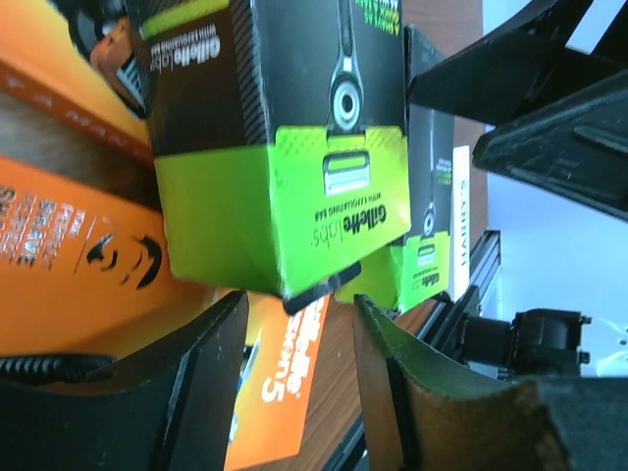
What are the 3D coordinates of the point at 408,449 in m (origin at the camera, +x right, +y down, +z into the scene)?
(0.015, 0.035, 0.063)

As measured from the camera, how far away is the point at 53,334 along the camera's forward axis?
111 mm

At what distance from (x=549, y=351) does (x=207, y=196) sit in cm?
45.9

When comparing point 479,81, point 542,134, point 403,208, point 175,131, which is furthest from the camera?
point 479,81

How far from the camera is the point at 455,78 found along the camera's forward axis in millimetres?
203

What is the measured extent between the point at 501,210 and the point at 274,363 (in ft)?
2.18

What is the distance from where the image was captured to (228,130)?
0.11 metres

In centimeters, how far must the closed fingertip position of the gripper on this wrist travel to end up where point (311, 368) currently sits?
8.8

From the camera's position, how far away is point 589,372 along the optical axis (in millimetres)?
418

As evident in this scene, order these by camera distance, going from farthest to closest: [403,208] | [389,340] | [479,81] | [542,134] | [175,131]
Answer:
[479,81] > [403,208] > [542,134] > [175,131] > [389,340]

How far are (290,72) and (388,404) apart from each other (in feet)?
0.30

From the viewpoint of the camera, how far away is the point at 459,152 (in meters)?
0.40

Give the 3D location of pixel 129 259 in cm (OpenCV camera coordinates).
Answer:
(-6.4, 0.7, 12.8)

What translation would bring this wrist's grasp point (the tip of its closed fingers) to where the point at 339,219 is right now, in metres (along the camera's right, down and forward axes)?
(0.015, -0.031, -0.010)

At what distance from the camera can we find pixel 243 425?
0.582 ft

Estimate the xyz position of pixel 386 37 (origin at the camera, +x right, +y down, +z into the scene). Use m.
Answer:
(0.027, -0.083, 0.156)

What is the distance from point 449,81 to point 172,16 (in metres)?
0.15

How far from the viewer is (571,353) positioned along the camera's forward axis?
425 millimetres

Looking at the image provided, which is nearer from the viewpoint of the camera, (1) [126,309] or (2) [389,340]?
(2) [389,340]

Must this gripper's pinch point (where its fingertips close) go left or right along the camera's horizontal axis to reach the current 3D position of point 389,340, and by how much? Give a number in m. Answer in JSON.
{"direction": "right", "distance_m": 0.026}

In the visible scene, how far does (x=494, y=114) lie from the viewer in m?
0.22

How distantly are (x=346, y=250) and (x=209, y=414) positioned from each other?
0.239 feet

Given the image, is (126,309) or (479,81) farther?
(479,81)

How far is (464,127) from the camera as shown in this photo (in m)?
0.53

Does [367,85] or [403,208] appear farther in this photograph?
[403,208]

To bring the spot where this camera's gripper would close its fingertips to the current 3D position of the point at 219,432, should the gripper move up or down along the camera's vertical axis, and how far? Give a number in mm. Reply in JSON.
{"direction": "down", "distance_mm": 30}
